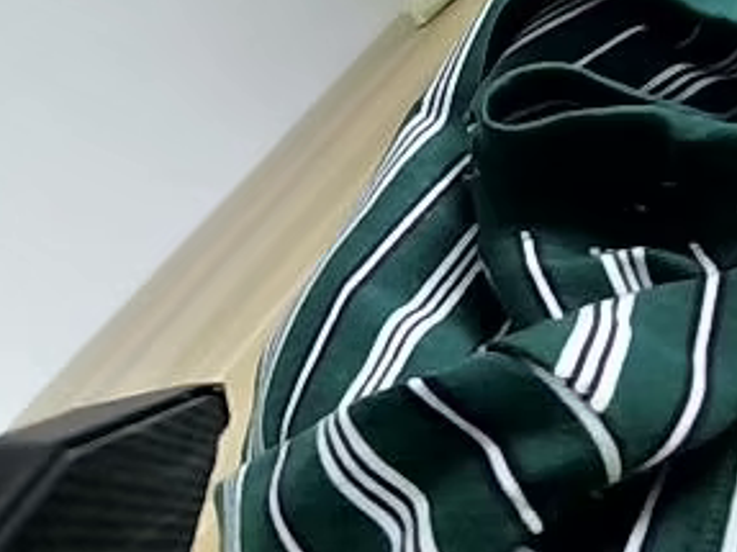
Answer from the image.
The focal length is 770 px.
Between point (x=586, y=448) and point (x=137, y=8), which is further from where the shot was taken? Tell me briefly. Of point (x=137, y=8) and point (x=586, y=448), the one farther from the camera is point (x=137, y=8).
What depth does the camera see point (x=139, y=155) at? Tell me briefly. Seen from the camera, point (x=139, y=155) lies at a depth of 72.7 centimetres.
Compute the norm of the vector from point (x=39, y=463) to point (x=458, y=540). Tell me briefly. Going straight from point (x=39, y=463) to point (x=458, y=540) covers 7.5 centimetres.
